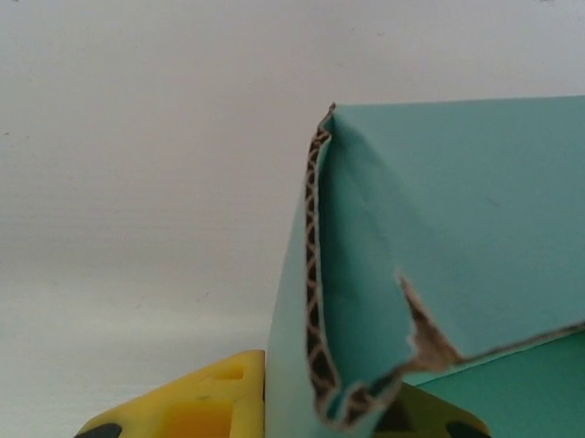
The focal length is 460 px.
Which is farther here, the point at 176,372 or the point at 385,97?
the point at 385,97

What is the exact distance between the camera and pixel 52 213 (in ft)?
0.61

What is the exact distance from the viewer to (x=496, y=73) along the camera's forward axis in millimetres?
274

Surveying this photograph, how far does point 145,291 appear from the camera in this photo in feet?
0.63

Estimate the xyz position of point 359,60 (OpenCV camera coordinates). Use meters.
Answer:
(0.036, -0.086, 0.247)

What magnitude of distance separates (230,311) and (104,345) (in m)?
0.05

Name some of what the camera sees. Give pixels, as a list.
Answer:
- paper box [446, 229]

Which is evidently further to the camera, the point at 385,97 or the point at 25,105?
the point at 385,97

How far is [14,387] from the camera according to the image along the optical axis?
169 millimetres

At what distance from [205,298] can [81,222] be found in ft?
0.20

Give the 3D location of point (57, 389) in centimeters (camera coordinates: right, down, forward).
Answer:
(-9.2, 6.7, 17.4)

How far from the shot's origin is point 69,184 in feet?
0.62

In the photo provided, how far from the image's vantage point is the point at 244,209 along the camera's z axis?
21.1 centimetres

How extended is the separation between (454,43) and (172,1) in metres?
0.16

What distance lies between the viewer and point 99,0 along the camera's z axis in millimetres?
210

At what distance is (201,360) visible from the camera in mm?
192

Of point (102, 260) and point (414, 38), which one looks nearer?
point (102, 260)

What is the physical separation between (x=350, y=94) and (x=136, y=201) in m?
0.12
